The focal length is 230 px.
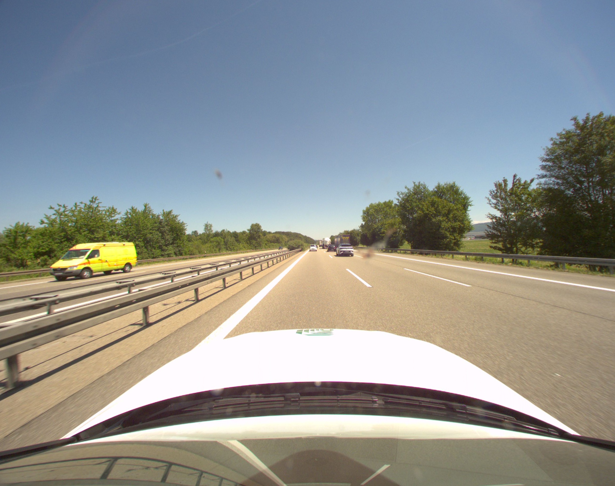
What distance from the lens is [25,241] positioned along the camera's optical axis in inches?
887

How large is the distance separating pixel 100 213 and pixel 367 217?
58311 millimetres

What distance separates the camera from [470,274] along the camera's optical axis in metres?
11.1

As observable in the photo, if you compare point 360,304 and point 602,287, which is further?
point 602,287

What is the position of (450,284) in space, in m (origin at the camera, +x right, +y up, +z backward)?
(5.05, -1.54, -8.39)

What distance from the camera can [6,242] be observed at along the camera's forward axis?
65.8ft

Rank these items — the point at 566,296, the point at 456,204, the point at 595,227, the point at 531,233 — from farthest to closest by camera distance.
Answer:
the point at 456,204
the point at 531,233
the point at 595,227
the point at 566,296

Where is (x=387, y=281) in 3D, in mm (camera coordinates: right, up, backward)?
(3042, -1581, -9274)

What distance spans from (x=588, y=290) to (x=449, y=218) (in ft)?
87.7

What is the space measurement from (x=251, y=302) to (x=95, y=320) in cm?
328

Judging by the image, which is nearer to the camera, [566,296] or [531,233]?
[566,296]

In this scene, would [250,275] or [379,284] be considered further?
[250,275]

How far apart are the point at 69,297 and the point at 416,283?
10.00m

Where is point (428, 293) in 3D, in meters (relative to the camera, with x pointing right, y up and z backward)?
(3.51, -1.53, -6.90)

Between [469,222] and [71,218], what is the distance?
158 feet

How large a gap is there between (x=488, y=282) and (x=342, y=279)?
17.7ft

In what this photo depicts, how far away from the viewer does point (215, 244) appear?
5889 centimetres

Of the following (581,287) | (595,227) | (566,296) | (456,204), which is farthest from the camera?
(456,204)

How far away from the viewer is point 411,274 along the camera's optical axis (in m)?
11.2

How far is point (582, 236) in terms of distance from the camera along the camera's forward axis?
588 inches

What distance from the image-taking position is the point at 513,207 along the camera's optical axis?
20113 millimetres

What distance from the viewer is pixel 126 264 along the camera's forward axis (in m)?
19.7

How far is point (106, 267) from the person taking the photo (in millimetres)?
17811
